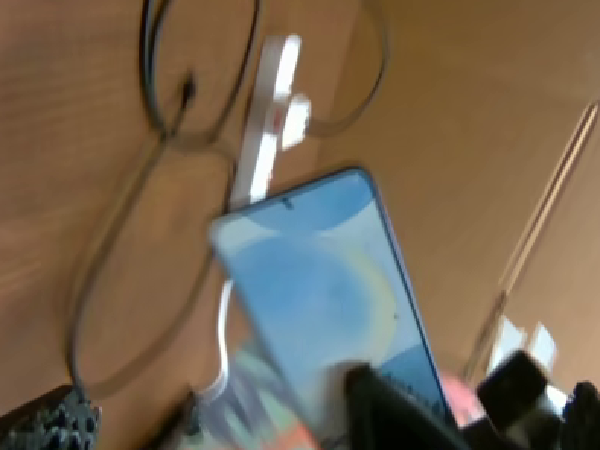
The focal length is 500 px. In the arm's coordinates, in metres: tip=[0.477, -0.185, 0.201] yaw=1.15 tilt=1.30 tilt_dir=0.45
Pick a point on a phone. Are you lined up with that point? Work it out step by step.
Phone: pixel (305, 248)
Going straight down, the gripper lands: left of the picture
Gap right in the picture ≈ 0.075 m
Gap up in the picture ≈ -0.111 m
Picture right, in the arm's axes = (cos(yaw), sin(yaw)) = (cos(1.15), sin(1.15)) = (0.408, 0.913)
Picture up, in the arm's axes = (-sin(yaw), cos(yaw)) = (-0.913, 0.408)
Move = gap right × picture right + gap up × picture up = 0.075 × (0.408, 0.913) + (-0.111) × (-0.913, 0.408) = (0.132, 0.023) m
Target = tip + move = (0.477, -0.185) + (0.132, 0.023) = (0.609, -0.162) m
Length of the move = √(0.132² + 0.023²) = 0.134 m
Lined up (within 0.02 m)? 0.134 ≥ 0.02, so no
